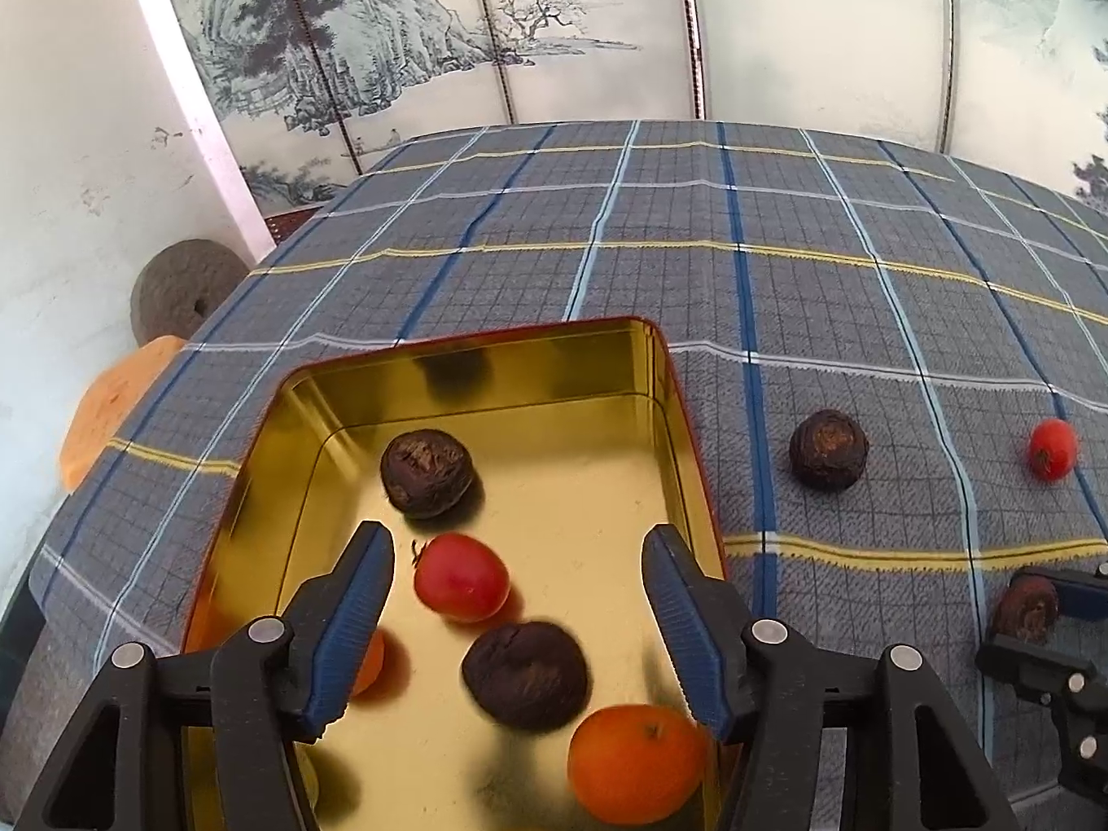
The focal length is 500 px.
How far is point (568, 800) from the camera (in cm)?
12.3
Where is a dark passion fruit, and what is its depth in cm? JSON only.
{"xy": [525, 675], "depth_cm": 13.3}
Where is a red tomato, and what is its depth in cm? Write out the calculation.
Pixel: (462, 577)
Edge pixels: (419, 554), (504, 603)
Apparent size = √((504 - 419)² + (603 - 554)²) = 98 px
True size ≈ 3.4 cm
Distance from the camera = focal length · true size / apparent size = 500 · 3.4 / 98 = 17.3 cm
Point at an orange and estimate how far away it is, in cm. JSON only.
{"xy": [635, 761], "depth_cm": 10.7}
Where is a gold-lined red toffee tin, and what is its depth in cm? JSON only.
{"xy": [676, 419], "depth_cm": 17.4}
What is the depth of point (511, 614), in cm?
17.4
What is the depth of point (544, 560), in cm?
18.7
